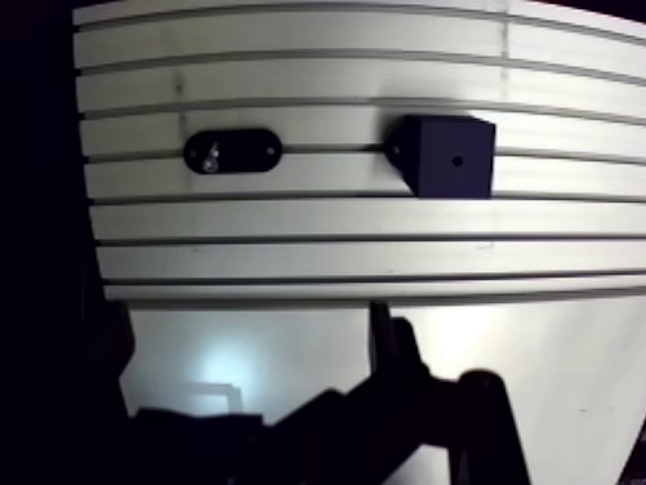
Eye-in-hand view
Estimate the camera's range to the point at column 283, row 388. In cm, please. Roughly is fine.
The point at column 283, row 388 lies at roughly 60 cm from the camera.
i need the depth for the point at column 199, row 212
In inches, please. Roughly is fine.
The point at column 199, row 212 sits 21 in from the camera.
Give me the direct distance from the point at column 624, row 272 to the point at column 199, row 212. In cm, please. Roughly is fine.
The real-world distance between the point at column 624, row 272 and the point at column 199, row 212 is approximately 55 cm.
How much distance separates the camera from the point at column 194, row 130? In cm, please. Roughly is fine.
The estimated depth of the point at column 194, row 130 from the camera is 50 cm.
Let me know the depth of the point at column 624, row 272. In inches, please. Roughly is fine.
The distance between the lens and the point at column 624, row 272 is 23 in.
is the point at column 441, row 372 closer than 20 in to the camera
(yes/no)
no
